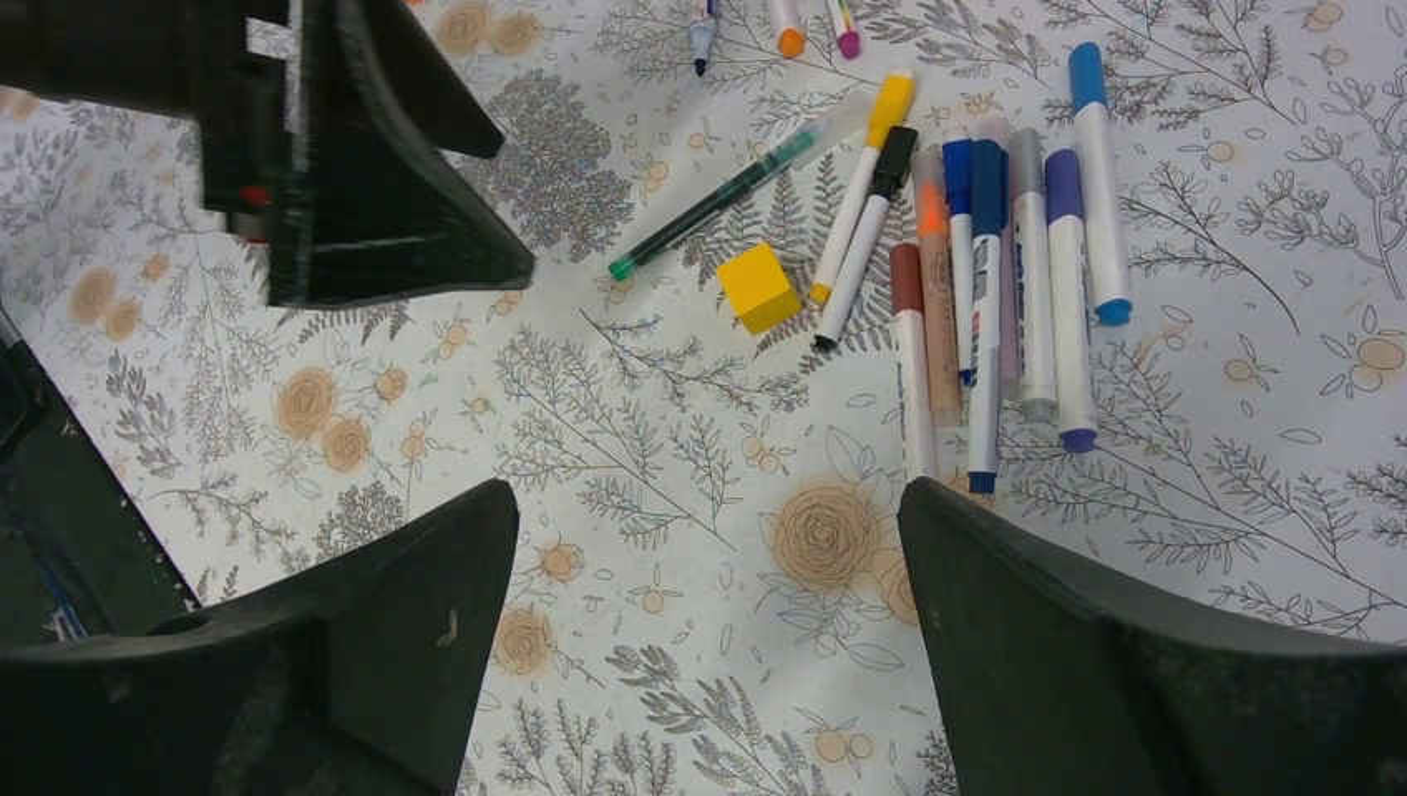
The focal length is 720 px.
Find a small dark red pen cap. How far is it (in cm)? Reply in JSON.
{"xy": [906, 277], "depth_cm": 29.4}
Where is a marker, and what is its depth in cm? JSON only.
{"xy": [1087, 65], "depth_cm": 29.3}
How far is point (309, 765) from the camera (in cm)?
7.4
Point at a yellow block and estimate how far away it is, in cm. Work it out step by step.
Position in the image: (754, 282)
Opposite edges: (740, 256), (776, 323)
Size in pixels = √((776 − 740)² + (323 − 256)²) = 76 px
Physical size ≈ 3.2 cm
Distance from the camera = focal length × physical size / size in pixels = 720 × 3.2 / 76 = 30.3 cm
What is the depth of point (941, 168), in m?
0.30
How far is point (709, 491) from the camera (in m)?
0.31
